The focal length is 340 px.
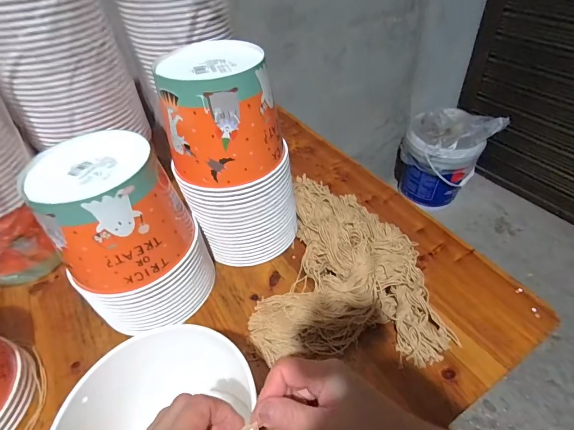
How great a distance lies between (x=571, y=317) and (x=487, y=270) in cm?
99.3

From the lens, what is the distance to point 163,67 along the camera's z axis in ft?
1.332

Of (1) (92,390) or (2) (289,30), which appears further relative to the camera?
(2) (289,30)

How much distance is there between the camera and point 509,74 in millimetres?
1433

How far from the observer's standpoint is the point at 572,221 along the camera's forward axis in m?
1.409

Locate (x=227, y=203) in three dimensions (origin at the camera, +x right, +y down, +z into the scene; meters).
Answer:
(-0.088, -0.017, 0.515)

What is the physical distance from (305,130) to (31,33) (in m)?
0.541

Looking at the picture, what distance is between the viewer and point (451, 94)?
5.036 feet

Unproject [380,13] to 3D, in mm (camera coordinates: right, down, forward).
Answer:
(313, -669, 1107)

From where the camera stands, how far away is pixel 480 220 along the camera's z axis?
1526 mm

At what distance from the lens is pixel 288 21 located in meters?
0.981

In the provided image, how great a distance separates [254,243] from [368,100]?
991 mm

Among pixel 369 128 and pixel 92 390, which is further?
pixel 369 128

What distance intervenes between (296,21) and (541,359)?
50.98 inches

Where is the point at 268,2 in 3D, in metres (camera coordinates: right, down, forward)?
(-0.046, -0.575, 0.919)

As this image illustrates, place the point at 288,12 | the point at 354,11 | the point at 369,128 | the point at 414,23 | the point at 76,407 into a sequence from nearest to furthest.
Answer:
1. the point at 76,407
2. the point at 288,12
3. the point at 354,11
4. the point at 414,23
5. the point at 369,128

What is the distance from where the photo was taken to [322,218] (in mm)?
531

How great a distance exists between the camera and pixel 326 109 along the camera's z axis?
1.221 metres

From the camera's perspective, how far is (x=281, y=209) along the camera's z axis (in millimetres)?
544

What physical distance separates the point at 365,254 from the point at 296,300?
0.379ft

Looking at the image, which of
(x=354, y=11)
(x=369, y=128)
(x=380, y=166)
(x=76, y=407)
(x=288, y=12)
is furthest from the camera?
(x=380, y=166)

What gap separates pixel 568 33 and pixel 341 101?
0.864 meters

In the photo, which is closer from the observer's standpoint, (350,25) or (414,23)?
(350,25)
